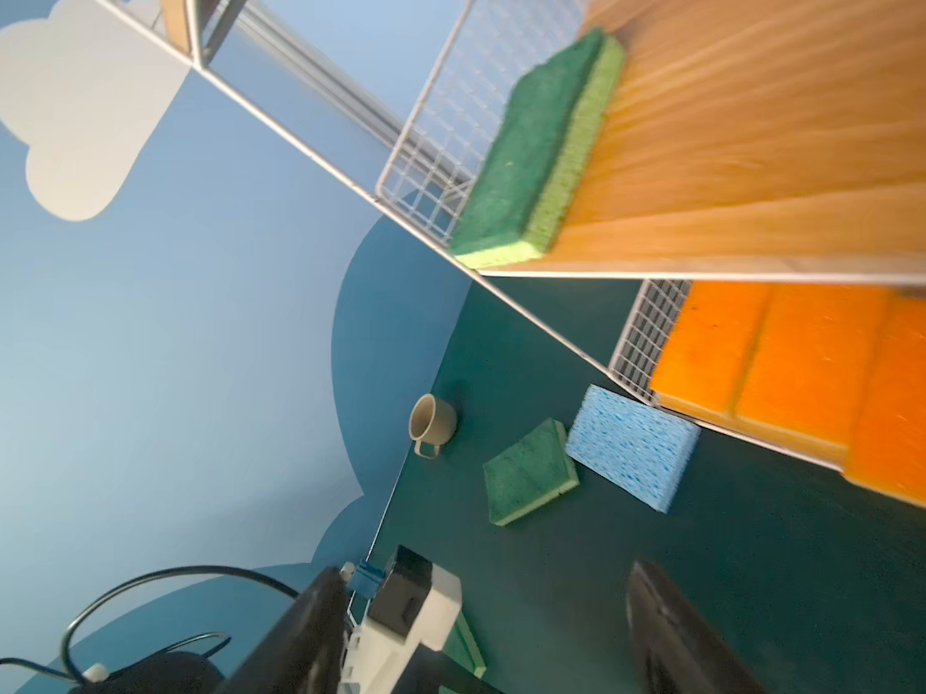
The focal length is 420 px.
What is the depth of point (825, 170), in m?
0.118
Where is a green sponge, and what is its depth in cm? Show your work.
Location: (529, 470)
Edge pixels: (511, 446), (546, 506)
Apparent size = √((546 − 511)² + (506 − 446)²) = 69 px
Actual size ≈ 7.8 cm
Depth = focal length × actual size ÷ apparent size = 420 × 7.8 ÷ 69 = 47.5 cm
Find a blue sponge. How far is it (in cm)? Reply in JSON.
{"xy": [631, 452], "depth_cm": 39.3}
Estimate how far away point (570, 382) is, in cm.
50.6
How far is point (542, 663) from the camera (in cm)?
39.4
